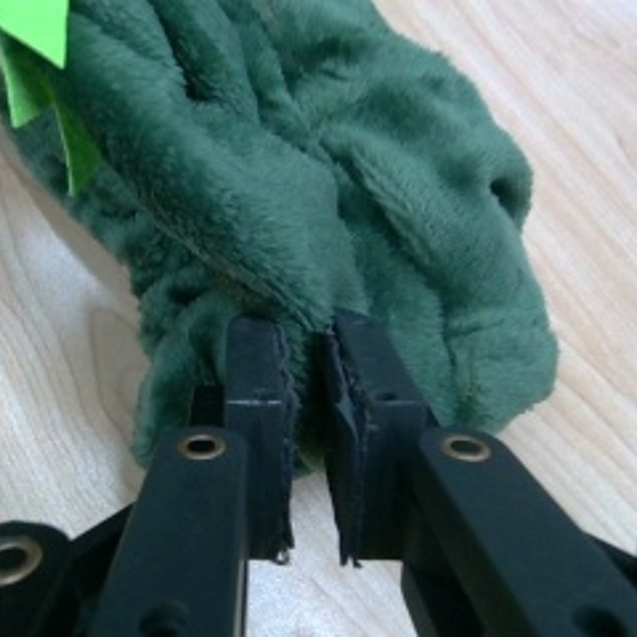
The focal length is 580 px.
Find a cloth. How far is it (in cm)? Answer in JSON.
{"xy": [303, 189], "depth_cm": 10.6}
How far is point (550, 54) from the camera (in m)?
0.262
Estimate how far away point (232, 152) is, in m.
0.101
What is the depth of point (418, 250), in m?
0.112
